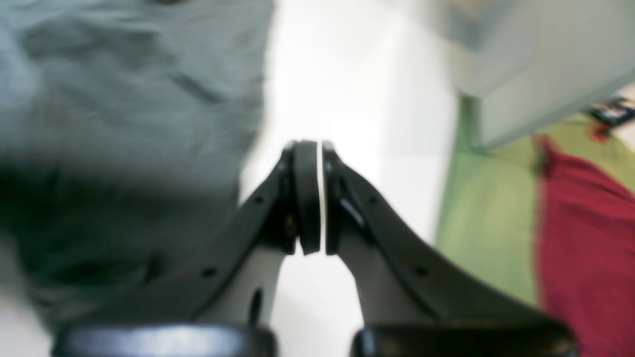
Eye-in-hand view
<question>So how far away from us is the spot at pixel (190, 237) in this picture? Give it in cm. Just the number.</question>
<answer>26.9</answer>
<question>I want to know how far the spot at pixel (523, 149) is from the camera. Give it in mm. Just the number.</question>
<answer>470</answer>
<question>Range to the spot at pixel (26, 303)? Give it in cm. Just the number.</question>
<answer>21.2</answer>
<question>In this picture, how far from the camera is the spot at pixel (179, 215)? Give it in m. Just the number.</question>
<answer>0.270</answer>
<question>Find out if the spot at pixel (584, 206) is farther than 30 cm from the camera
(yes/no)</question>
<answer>yes</answer>
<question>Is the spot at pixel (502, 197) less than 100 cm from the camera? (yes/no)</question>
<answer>yes</answer>
